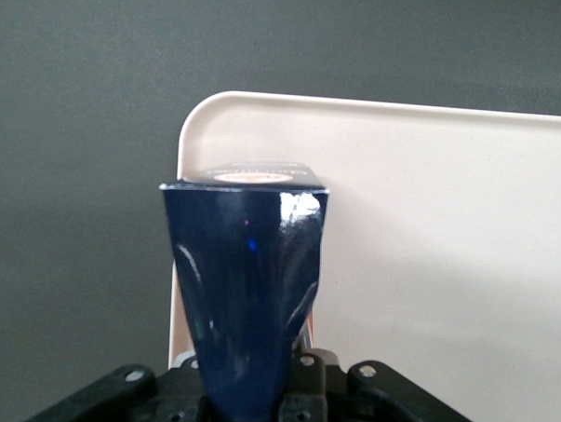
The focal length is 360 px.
depth from camera for the cookie box at x=249, y=291
Use a full sentence. The cookie box at x=249, y=291 is at a depth of 3.6 inches.
camera to the tray at x=449, y=215 distance pls
Use a full sentence. From the viewpoint of this photo, the tray at x=449, y=215 is 8.9 inches away.
Tell me: the point at x=130, y=45 or the point at x=88, y=413, which is nearer the camera? Use a full sentence. Of the point at x=130, y=45 and the point at x=88, y=413, the one in front from the camera's view is the point at x=88, y=413.
Between the tray at x=449, y=215 and the cookie box at x=249, y=291, how far is it? Use a full sentence. Measured point to point, the cookie box at x=249, y=291 and the tray at x=449, y=215 are 7.0 inches apart.
Estimate how far from the lens the point at x=155, y=297 is. Use a full sentence. Relative to the camera, the point at x=155, y=297 sits at a depth of 9.3 inches.
